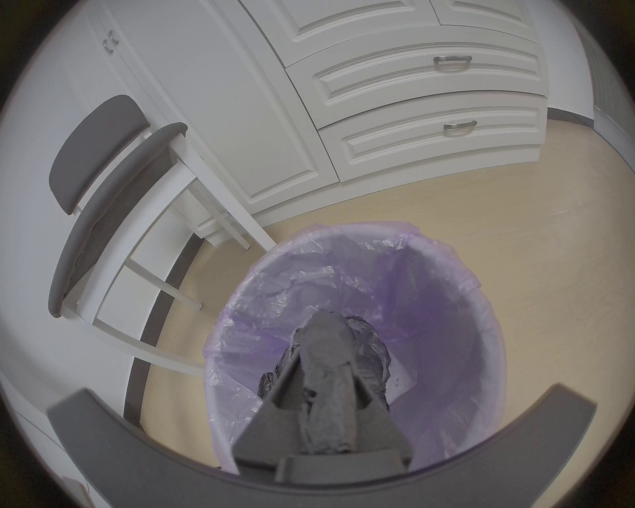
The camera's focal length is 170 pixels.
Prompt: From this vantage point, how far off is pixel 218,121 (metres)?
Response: The depth is 0.384 metres.

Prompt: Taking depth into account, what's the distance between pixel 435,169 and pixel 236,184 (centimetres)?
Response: 68.3 centimetres or so.

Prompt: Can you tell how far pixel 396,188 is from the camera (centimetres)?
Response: The depth is 52.3 centimetres.

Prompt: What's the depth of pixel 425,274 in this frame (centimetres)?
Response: 11.2 centimetres or so.

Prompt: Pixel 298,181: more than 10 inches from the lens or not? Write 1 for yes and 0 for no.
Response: 1

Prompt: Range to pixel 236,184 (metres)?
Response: 0.567 metres from the camera.

